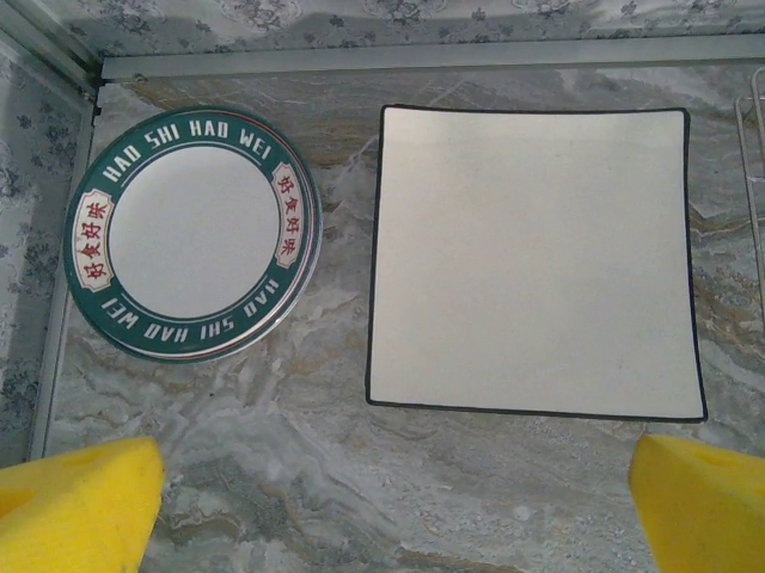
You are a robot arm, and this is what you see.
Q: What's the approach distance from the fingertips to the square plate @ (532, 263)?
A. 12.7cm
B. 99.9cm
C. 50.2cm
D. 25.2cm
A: D. 25.2cm
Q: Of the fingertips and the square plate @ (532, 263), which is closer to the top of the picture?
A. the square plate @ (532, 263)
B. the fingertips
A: A. the square plate @ (532, 263)
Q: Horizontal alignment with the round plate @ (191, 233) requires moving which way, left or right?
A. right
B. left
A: B. left
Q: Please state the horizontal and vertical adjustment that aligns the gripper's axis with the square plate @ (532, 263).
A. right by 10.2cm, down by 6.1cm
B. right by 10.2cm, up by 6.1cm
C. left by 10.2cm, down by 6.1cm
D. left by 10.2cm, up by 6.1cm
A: A. right by 10.2cm, down by 6.1cm
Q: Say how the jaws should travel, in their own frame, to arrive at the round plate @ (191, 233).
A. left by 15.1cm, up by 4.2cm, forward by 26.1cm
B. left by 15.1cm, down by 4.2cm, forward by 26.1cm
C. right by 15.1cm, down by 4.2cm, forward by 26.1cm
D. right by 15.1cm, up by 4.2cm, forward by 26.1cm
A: B. left by 15.1cm, down by 4.2cm, forward by 26.1cm
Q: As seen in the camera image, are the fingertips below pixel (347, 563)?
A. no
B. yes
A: A. no
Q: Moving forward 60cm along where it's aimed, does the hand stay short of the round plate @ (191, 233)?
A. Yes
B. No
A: B. No
